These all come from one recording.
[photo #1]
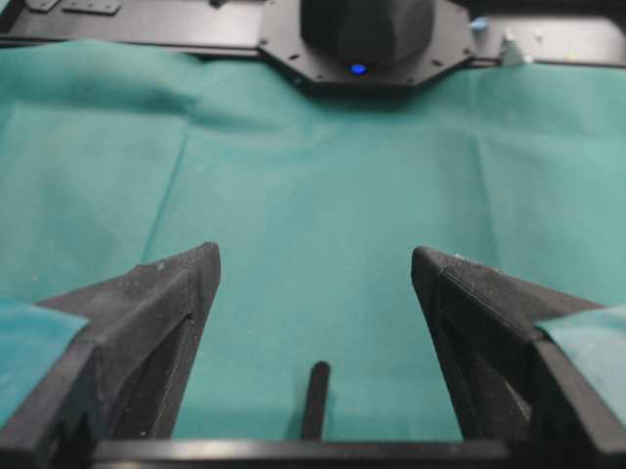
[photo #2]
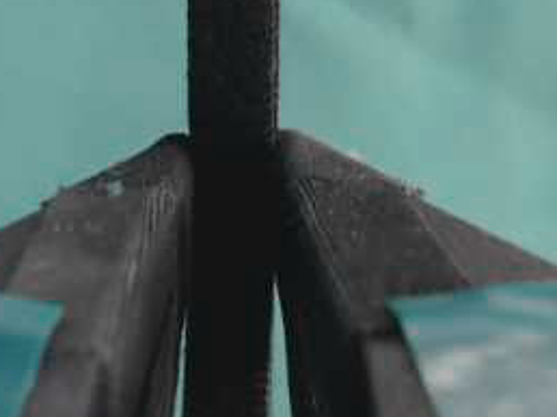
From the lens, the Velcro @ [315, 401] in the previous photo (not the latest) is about 34.0 cm away.
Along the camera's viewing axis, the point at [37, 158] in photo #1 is 48.9 cm out.
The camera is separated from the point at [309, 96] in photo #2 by 57.2 cm.
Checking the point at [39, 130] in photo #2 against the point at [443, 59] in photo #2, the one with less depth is the point at [39, 130] in photo #2.
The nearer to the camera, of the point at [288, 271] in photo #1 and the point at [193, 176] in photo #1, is the point at [288, 271] in photo #1.
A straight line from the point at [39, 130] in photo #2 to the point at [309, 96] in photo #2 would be 13.5 cm long.
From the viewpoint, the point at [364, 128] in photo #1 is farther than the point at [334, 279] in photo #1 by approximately 12.1 cm.
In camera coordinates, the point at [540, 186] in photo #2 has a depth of 62.8 cm.
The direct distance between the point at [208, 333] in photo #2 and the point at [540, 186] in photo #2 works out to 49.0 cm.
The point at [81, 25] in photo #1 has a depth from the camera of 63.4 cm.
